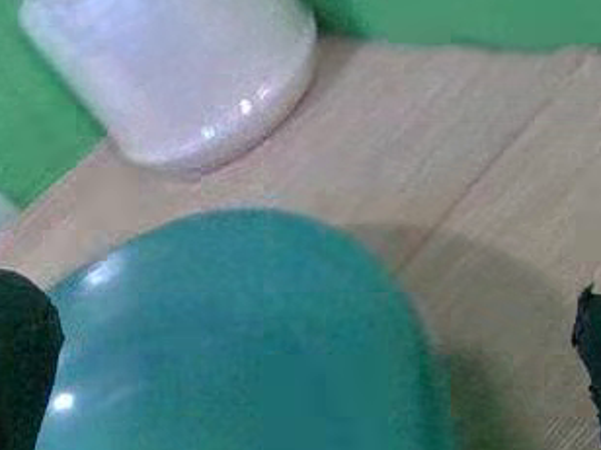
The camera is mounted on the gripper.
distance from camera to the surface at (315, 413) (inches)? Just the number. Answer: 7.3
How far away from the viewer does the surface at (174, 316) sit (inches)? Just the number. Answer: 9.2
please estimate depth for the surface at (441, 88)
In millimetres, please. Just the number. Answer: 283
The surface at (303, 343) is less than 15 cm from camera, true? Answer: No
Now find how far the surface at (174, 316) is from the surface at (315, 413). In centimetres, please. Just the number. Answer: 6.5
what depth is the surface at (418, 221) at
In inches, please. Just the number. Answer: 9.4
